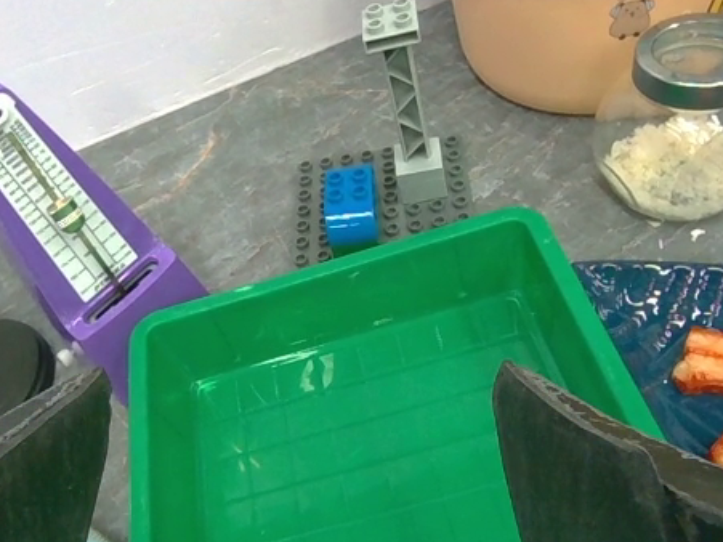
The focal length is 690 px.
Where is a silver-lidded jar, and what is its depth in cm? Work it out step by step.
Pixel: (690, 119)
Edges: (689, 15), (689, 220)
Span in pixels = 220 - 15 = 205 px
Physical span: about 11.7 cm
Distance = focal length * physical span / span in pixels = 690 * 11.7 / 205 = 39.4 cm
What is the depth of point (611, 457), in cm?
9.4
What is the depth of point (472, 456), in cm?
37.0
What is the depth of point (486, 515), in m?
0.349
